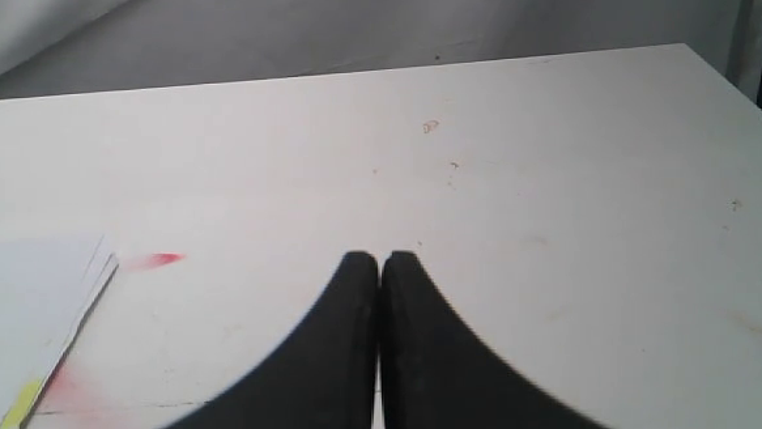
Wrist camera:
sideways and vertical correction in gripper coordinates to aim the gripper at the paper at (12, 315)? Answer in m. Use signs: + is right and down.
-0.219, 0.161
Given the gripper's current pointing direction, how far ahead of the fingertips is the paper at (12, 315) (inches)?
9.5
